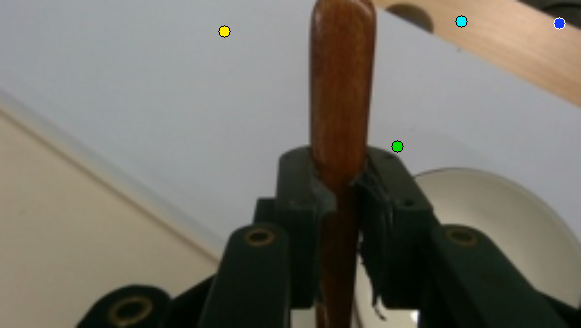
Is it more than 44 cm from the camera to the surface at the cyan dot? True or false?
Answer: false
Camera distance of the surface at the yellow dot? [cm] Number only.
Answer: 31.2
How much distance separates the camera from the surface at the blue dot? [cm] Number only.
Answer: 33.5
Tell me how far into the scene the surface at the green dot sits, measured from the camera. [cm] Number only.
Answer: 27.5
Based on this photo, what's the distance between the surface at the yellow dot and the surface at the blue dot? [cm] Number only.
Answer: 30.8
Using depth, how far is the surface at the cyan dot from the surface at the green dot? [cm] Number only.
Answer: 15.6
